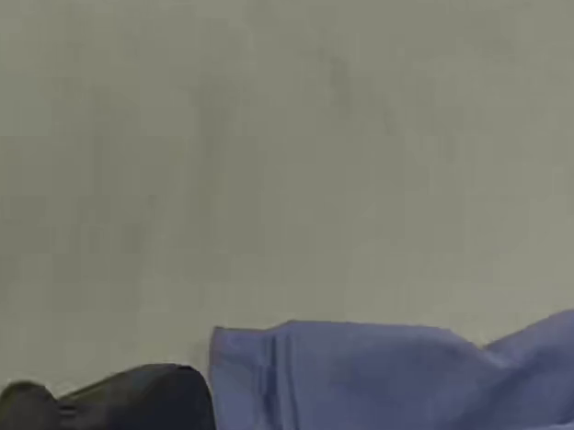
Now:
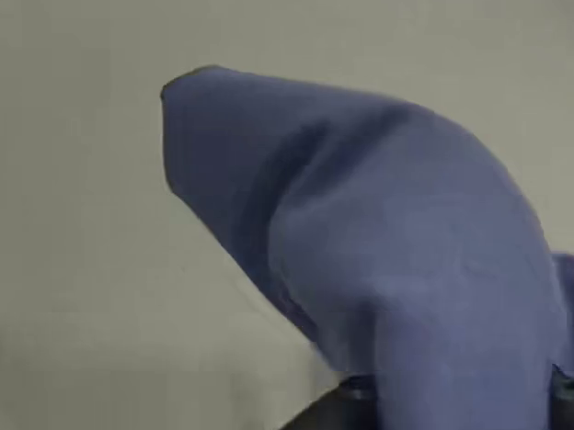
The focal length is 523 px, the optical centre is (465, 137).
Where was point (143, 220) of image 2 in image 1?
[412, 231]
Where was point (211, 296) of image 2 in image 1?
[485, 308]
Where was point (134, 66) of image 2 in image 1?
[377, 84]
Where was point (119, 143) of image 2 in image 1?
[377, 156]
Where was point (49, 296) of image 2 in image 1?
[326, 299]
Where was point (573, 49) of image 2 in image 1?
out of view
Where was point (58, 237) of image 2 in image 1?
[330, 241]
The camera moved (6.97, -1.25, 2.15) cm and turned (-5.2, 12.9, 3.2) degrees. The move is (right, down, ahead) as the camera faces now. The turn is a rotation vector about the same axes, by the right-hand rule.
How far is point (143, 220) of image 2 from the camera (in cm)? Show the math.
Same point in image 1: (412, 231)
Lens distortion: too large to triangulate
Estimated depth ≈ 20.3 cm
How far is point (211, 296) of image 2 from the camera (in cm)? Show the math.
Same point in image 1: (485, 308)
Lens distortion: too large to triangulate
Estimated depth ≈ 19.7 cm
